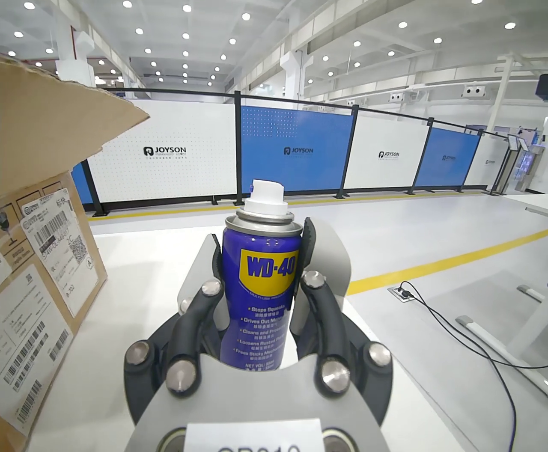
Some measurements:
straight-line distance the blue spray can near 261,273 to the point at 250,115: 2.40 m.
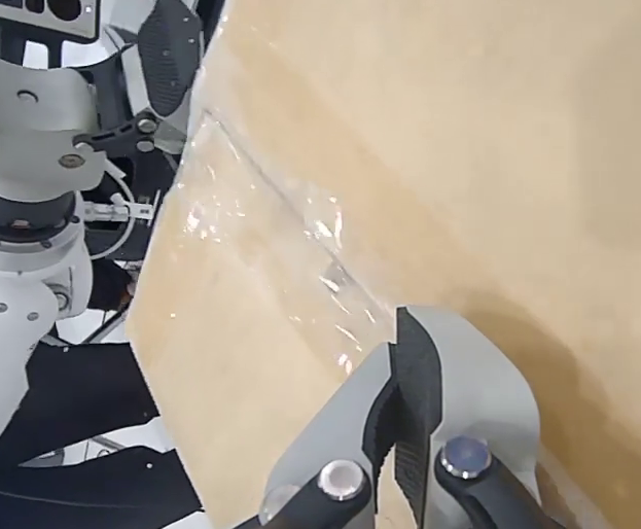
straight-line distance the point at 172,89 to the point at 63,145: 0.06 m.
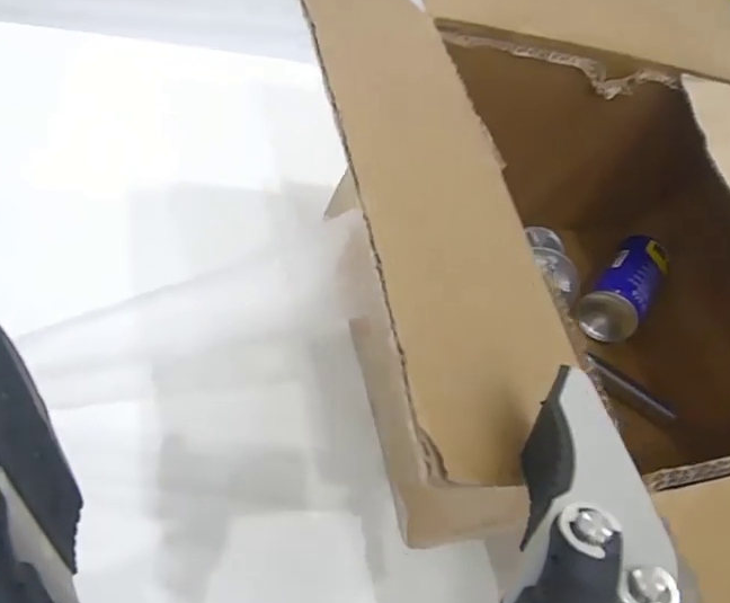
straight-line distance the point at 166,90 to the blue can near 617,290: 0.37 m.
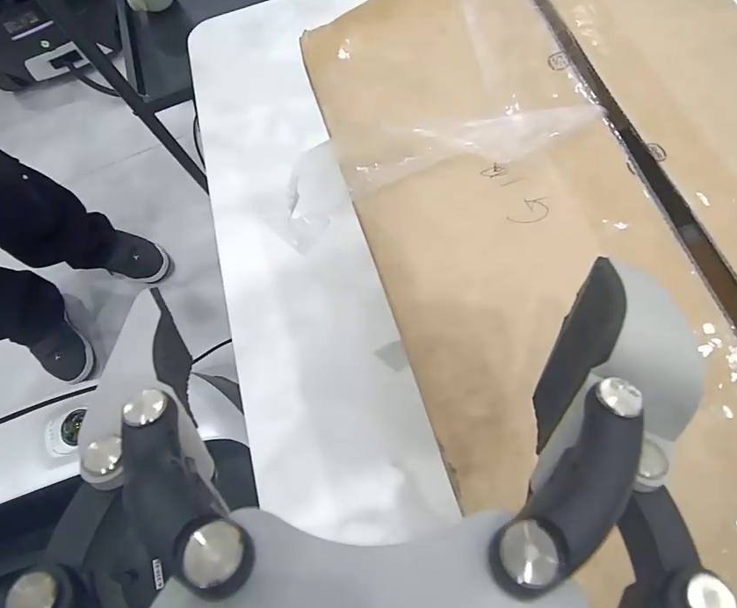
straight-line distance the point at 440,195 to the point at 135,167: 1.28 m.
